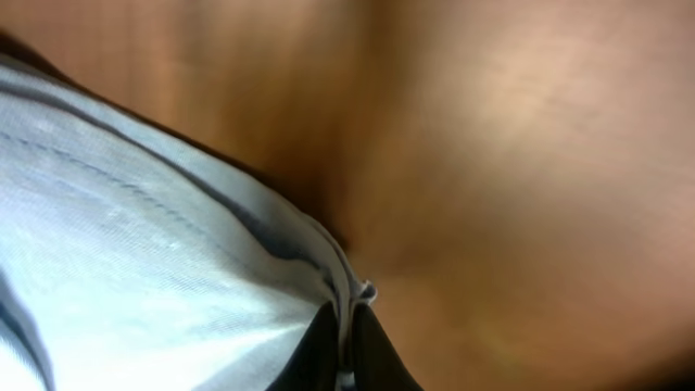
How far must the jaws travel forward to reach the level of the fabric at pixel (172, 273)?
14 mm.
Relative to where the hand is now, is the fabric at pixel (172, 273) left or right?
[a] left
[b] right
a
